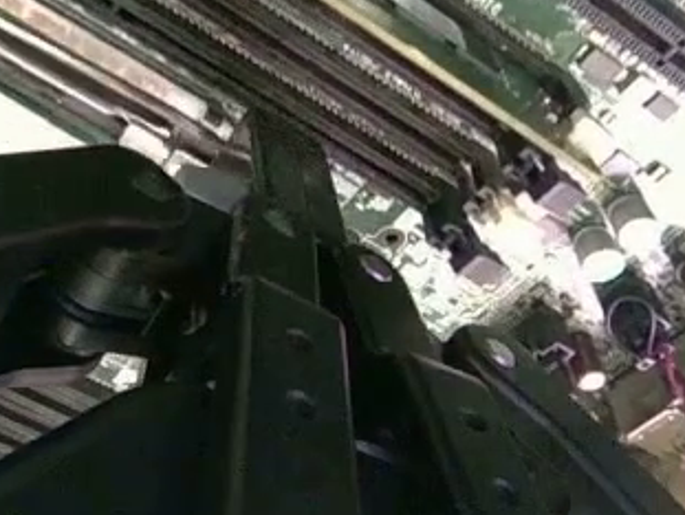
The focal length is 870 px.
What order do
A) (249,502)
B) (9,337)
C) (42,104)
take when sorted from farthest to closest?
1. (42,104)
2. (9,337)
3. (249,502)

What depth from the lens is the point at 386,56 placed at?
0.157 metres

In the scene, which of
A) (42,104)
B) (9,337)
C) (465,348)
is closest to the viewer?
(9,337)

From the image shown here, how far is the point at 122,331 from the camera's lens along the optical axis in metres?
0.109

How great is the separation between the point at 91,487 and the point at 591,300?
150 millimetres

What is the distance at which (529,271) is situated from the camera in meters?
0.195

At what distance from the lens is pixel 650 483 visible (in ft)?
0.364

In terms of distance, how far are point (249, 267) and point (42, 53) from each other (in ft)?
0.242

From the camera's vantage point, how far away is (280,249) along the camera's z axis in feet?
0.383

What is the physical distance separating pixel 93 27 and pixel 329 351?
8.8cm

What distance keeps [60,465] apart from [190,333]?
1.47 inches

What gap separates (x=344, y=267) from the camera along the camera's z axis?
12.4 cm

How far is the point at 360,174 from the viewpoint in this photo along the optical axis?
173 mm

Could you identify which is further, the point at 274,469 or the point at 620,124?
the point at 620,124

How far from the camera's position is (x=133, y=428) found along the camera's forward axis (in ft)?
0.259

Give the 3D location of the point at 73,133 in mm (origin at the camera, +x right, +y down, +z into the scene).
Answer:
(-51, -24, 160)

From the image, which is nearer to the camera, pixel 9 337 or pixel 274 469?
pixel 274 469

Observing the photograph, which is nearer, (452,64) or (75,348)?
(75,348)

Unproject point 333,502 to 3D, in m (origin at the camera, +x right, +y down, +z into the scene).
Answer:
(-0.001, 0.020, 0.074)

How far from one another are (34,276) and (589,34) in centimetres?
10.7

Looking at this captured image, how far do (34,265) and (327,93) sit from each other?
0.081 meters

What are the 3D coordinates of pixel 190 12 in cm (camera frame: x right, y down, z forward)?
(-2.7, -4.4, 15.1)

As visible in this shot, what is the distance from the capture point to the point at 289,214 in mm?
129
